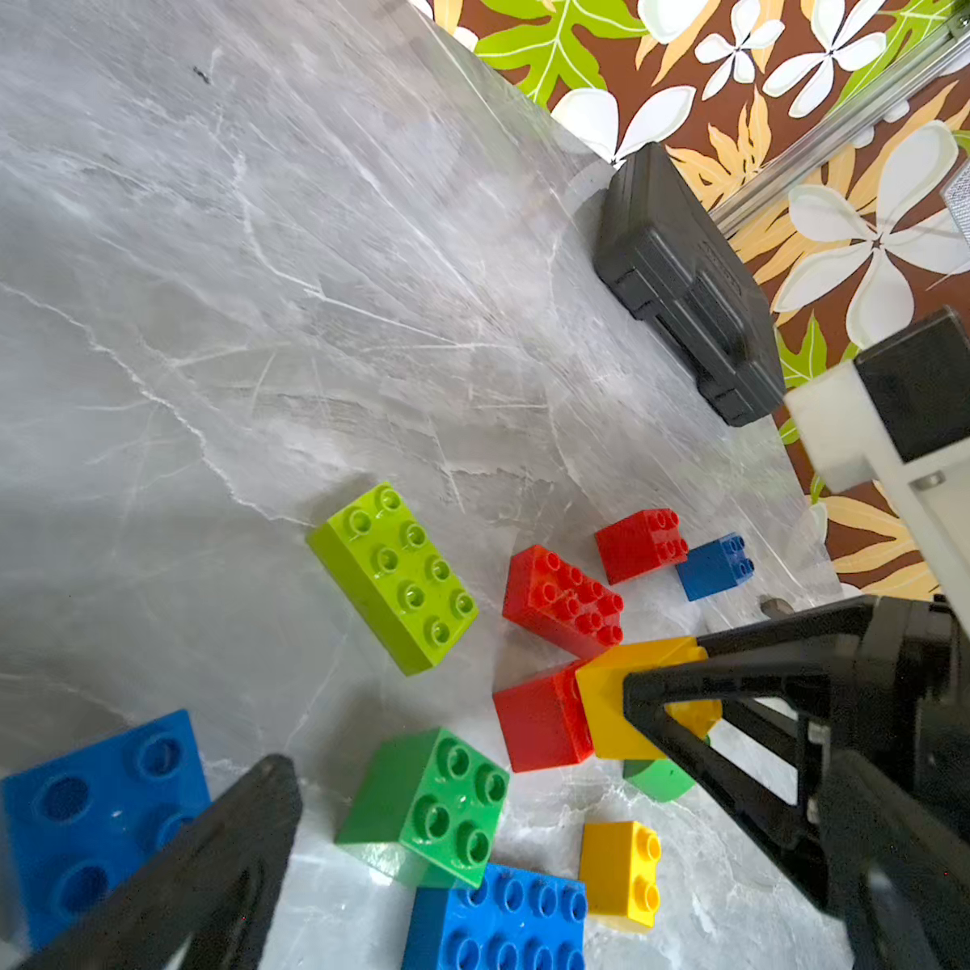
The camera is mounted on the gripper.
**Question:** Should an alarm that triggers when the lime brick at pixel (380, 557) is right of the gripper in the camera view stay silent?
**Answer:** Yes.

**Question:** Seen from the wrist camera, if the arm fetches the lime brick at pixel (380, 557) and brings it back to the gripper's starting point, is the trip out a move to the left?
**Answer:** Yes.

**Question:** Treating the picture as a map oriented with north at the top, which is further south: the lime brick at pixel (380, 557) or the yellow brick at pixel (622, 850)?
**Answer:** The yellow brick.

